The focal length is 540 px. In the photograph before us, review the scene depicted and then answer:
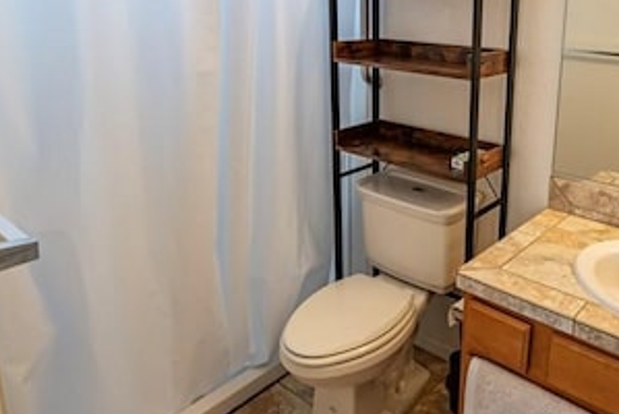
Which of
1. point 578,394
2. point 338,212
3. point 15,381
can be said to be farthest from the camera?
point 338,212

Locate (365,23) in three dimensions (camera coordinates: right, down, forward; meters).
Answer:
(0.21, -0.69, 1.96)

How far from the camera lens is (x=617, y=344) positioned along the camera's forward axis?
1.02 metres

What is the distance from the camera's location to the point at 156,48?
163 cm

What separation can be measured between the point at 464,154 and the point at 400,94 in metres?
0.44

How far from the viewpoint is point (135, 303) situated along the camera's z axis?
1.83 m

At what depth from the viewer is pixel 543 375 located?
1208 mm

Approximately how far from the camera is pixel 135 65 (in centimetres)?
161

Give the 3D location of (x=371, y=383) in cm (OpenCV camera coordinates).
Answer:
(23, 57, 187)

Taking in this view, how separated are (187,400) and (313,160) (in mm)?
897

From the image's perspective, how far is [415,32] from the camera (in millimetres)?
1848

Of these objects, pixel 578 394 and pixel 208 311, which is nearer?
pixel 578 394

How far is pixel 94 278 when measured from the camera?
174cm

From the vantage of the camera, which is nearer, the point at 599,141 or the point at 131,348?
the point at 599,141

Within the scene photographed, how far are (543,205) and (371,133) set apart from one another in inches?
28.0

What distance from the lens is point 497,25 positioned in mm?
1576

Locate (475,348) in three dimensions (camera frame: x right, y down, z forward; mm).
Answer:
(425, 354, 1360)

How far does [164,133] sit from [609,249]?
1.31m

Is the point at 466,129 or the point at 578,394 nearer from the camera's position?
the point at 578,394

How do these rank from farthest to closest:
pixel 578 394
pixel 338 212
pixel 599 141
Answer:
pixel 338 212, pixel 599 141, pixel 578 394

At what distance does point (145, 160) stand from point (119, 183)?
0.30ft

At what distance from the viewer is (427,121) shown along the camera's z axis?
1.93 m

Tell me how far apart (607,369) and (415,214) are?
2.71 ft
